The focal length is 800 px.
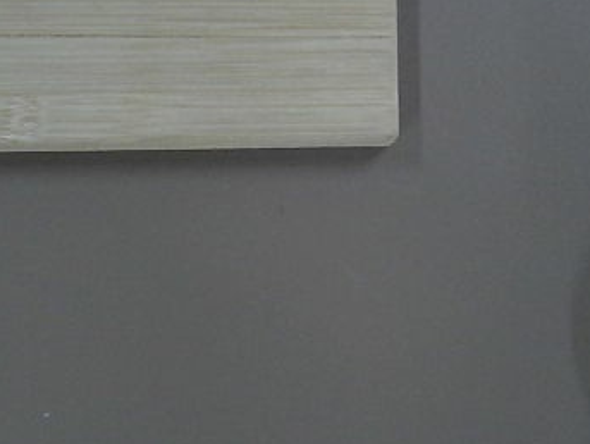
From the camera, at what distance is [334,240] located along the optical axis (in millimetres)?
325

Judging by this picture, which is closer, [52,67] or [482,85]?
[52,67]

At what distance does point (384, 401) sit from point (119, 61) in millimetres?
170

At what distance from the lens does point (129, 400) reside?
32.0 centimetres

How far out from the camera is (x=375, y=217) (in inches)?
12.83

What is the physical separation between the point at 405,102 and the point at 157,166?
0.104m

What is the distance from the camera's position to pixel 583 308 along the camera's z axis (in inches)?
12.94

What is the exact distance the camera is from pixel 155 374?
1.051ft

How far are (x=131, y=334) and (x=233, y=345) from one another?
40mm

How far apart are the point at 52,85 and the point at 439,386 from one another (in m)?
0.193

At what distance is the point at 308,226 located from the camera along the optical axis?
32.5cm

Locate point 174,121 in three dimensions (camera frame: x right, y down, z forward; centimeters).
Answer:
(-4.6, -3.9, 30.9)

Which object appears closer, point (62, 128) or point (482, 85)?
point (62, 128)

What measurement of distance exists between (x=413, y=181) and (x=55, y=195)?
0.144 metres

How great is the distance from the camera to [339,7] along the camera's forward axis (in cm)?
31.3

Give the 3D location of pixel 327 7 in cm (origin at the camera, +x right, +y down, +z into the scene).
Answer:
(1.3, -8.4, 31.3)

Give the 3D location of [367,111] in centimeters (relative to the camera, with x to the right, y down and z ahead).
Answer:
(2.8, -4.4, 31.3)

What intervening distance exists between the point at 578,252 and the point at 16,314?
0.749 feet

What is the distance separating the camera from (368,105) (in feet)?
1.026

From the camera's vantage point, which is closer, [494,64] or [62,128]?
[62,128]

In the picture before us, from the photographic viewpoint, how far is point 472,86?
0.329 m
